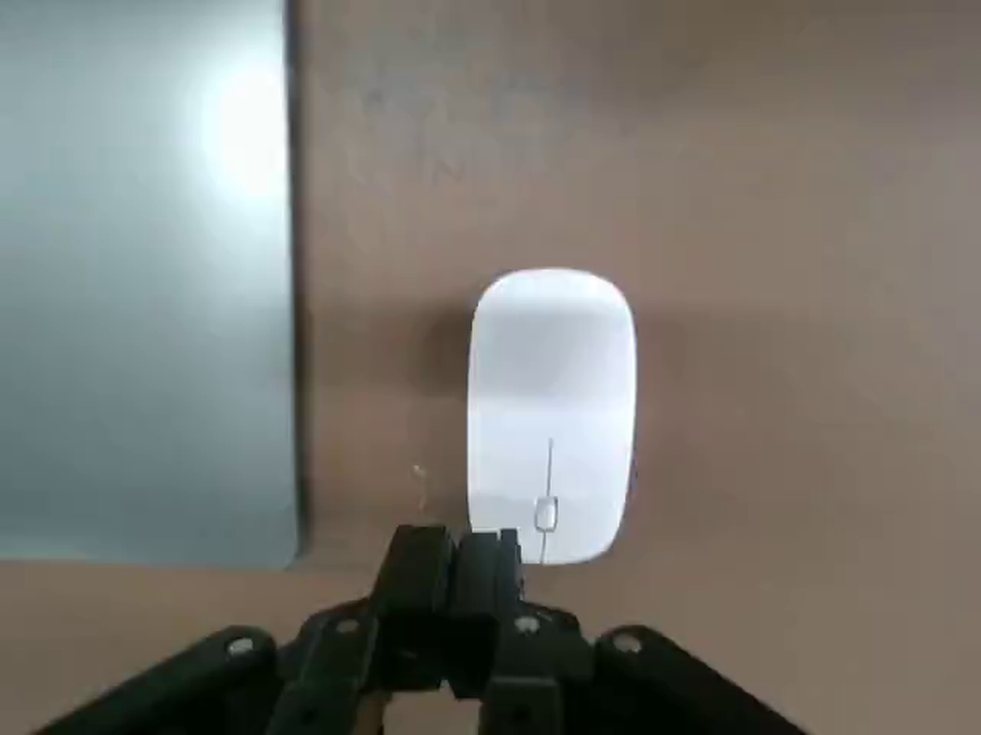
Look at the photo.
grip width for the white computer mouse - 6.0 cm
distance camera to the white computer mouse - 21.1 cm
